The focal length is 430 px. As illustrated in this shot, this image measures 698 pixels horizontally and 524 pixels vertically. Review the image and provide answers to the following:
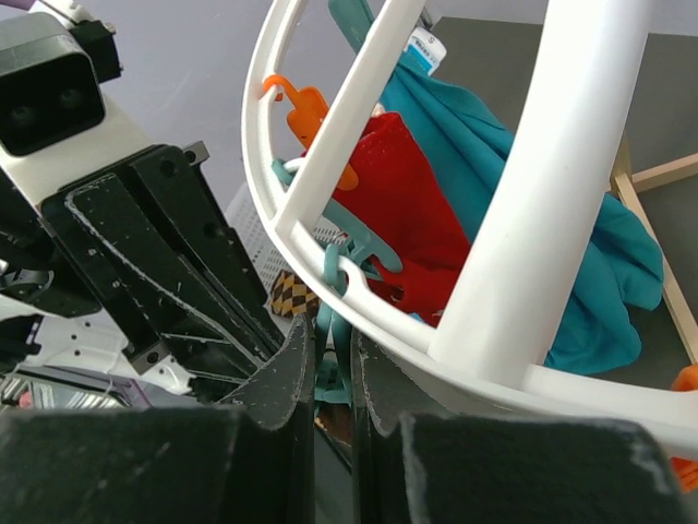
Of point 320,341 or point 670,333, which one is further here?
point 670,333

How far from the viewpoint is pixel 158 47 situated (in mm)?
679

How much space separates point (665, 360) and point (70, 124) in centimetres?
52.9

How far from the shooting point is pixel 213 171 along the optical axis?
83.0 centimetres

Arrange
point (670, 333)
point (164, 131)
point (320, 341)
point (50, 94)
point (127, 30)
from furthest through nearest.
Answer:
point (164, 131) → point (127, 30) → point (670, 333) → point (50, 94) → point (320, 341)

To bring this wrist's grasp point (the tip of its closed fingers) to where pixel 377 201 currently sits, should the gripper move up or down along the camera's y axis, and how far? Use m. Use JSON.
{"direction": "up", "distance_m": 0.049}

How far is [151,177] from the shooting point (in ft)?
0.596

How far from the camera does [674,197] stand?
49.1 cm

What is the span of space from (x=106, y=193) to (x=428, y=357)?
0.147 meters

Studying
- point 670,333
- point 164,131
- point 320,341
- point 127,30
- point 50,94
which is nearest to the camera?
point 320,341

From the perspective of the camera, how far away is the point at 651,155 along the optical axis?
52.5cm

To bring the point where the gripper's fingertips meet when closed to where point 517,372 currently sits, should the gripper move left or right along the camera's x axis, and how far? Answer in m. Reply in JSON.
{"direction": "right", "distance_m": 0.043}

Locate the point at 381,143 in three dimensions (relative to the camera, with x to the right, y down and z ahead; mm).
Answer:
(15, -55, 194)

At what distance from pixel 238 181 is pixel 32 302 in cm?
62.7

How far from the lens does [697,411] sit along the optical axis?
0.303 feet

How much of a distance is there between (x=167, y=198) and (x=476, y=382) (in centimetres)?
15.0

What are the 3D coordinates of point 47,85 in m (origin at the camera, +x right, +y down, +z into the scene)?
(-0.113, -0.068, 0.159)

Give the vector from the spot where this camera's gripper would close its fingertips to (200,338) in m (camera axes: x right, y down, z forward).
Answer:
(-0.064, 0.013, 0.046)

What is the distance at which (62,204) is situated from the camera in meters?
0.172

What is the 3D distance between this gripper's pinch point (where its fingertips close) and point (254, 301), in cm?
5.2

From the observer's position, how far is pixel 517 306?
9.9 centimetres

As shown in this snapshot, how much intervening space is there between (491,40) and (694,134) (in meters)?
0.394

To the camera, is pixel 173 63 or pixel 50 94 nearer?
pixel 50 94

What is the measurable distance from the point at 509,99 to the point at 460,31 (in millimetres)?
239

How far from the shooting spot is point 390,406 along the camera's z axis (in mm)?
76

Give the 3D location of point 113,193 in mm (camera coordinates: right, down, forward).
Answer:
(-96, -29, 174)

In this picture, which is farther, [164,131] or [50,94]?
[164,131]
